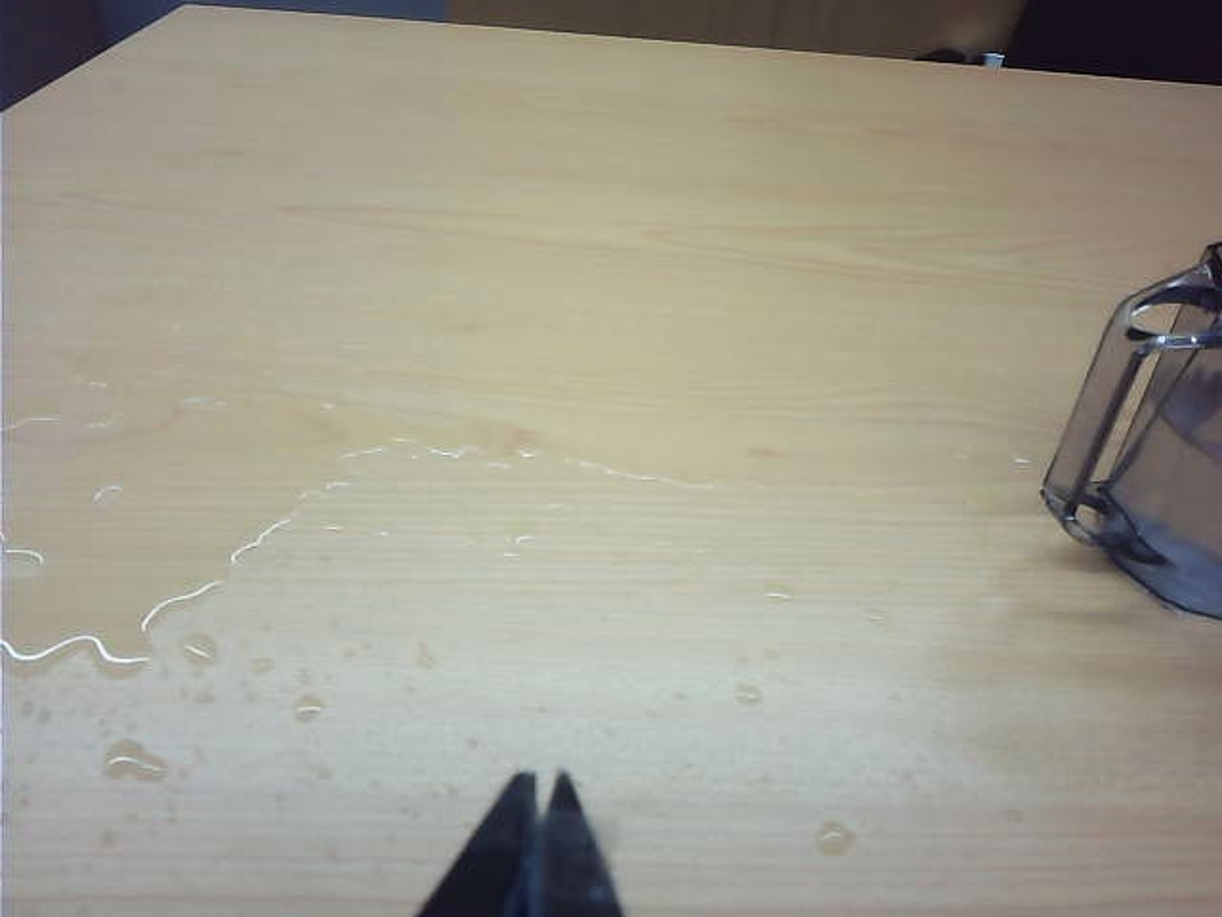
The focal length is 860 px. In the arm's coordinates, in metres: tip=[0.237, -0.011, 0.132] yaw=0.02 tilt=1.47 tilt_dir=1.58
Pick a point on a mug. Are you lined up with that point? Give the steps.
Mug: at (1150, 461)
Where the gripper would land if lowered vertically: below the picture
Gap right in the picture ≈ 0.180 m
Gap up in the picture ≈ 0.174 m
Picture right, in the arm's axes = (cos(yaw), sin(yaw)) = (cos(0.02), sin(0.02)) = (1.000, 0.020)
Picture up, in the arm's axes = (-sin(yaw), cos(yaw)) = (-0.020, 1.000)
Move = gap right × picture right + gap up × picture up = 0.180 × (1.000, 0.020) + 0.174 × (-0.020, 1.000) = (0.177, 0.178) m
New position = tip + move = (0.237, -0.011) + (0.177, 0.178) = (0.414, 0.167) m
Distance to move = √(0.177² + 0.178²) = 0.251 m
Lined up (within 0.02 m)? 0.251 ≥ 0.02, so no
